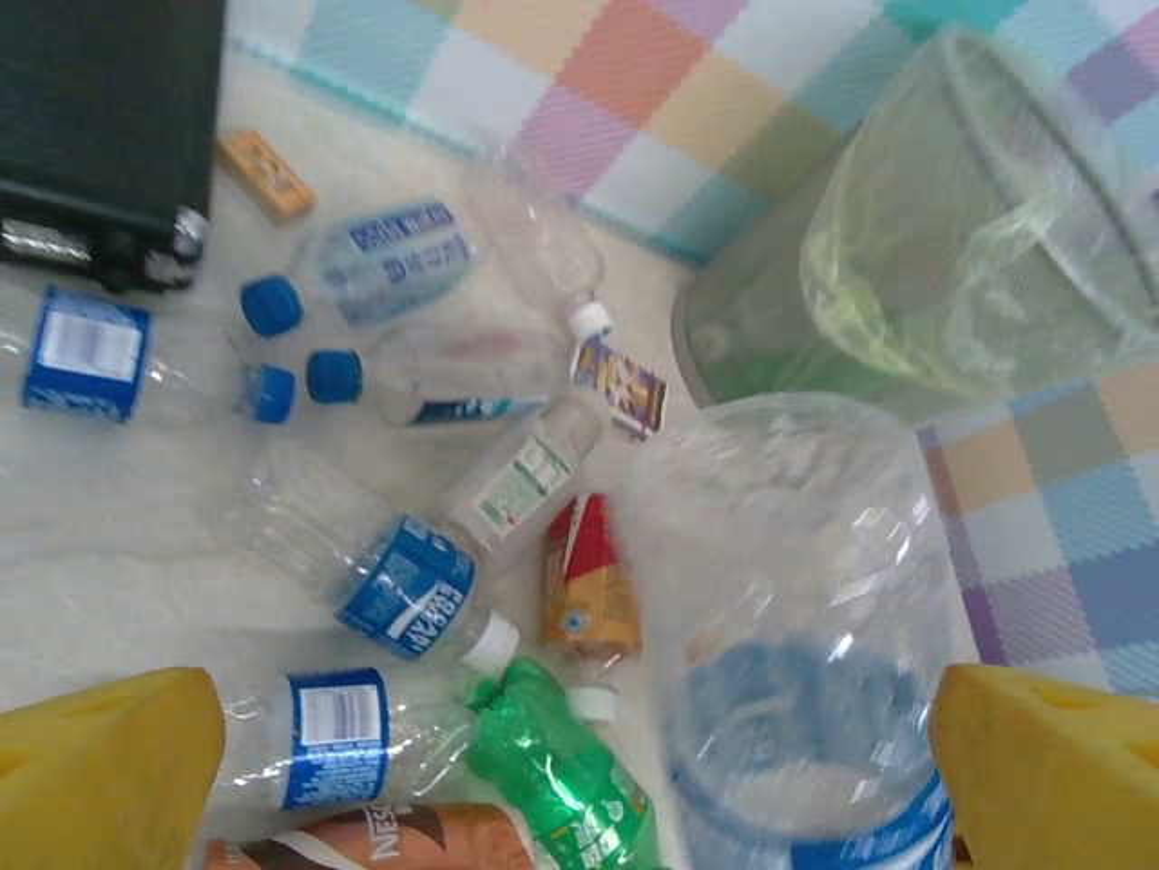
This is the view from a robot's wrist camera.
how wide the blue label at (339, 756) is? Give it in millimetres. Reply in plain English. Answer: Measured across, the blue label at (339, 756) comes to 40 millimeters.
Need the farther of the green bottle at (585, 807) and the blue label at (339, 756) from the camera. Reply in plain English. Answer: Of the green bottle at (585, 807) and the blue label at (339, 756), the one sitting further away is the green bottle.
Which is the far one, the white cap at (497, 644) or the blue-capped bottle at (78, 354)? Reply in plain English. Answer: Looking at the white cap at (497, 644) and the blue-capped bottle at (78, 354), the one further back is the white cap.
